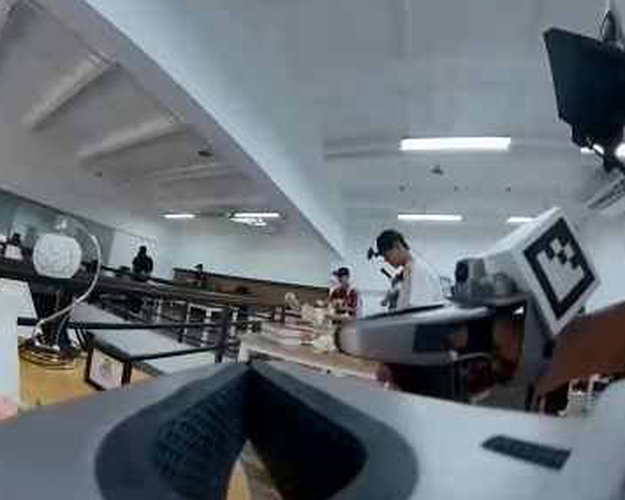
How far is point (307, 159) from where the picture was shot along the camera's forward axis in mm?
3370

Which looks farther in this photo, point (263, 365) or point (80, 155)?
point (80, 155)

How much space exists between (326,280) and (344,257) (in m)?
0.639

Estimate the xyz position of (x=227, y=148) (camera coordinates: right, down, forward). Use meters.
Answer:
(-0.612, -0.769, 1.842)

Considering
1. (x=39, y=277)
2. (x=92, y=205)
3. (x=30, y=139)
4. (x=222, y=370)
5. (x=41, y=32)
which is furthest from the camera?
(x=92, y=205)

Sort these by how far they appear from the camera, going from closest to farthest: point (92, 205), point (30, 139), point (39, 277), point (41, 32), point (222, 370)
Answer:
point (222, 370) < point (39, 277) < point (41, 32) < point (30, 139) < point (92, 205)

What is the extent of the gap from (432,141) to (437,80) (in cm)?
81.8

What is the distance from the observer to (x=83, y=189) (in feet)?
14.653

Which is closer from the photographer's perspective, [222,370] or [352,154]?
[222,370]

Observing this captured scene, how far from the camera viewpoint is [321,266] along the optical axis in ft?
20.039

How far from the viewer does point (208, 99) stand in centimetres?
142.6

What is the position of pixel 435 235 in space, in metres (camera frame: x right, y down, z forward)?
(2.776, -0.311, 6.010)

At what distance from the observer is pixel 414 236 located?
605.2cm

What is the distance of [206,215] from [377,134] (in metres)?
3.972

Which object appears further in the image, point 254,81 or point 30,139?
point 30,139

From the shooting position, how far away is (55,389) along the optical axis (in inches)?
13.75

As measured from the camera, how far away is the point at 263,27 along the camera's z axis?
202.3 centimetres

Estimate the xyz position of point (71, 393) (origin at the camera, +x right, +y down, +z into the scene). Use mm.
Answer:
(-470, 314, 367)

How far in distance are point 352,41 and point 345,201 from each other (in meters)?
3.585

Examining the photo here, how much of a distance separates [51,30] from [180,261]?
5019 mm

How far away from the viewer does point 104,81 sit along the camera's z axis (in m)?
2.536

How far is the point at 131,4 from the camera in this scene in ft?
2.574

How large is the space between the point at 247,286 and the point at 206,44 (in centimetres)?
509.7
